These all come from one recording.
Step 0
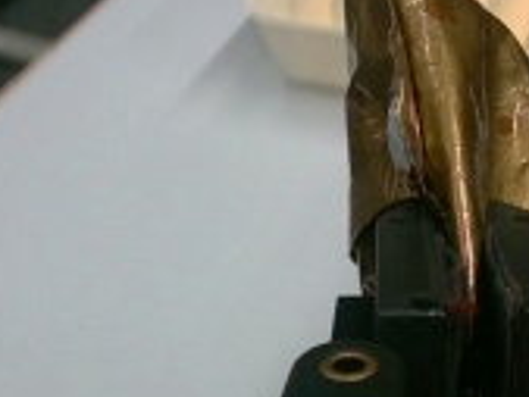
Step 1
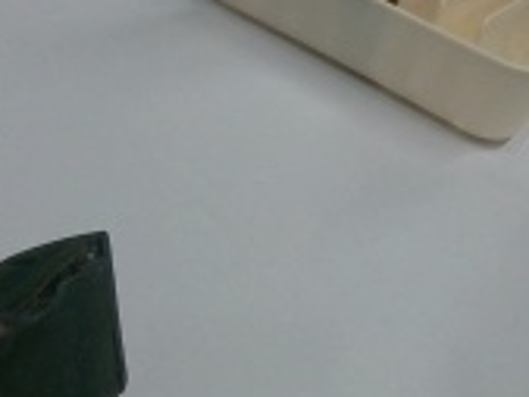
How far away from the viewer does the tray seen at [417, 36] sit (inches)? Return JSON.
{"value_in": 13.4}
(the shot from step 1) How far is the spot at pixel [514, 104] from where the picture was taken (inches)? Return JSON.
{"value_in": 13.1}
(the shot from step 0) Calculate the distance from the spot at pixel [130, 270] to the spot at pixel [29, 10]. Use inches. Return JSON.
{"value_in": 71.6}
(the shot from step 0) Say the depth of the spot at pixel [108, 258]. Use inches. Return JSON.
{"value_in": 13.8}
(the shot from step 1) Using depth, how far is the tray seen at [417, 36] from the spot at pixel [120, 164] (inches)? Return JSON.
{"value_in": 6.2}
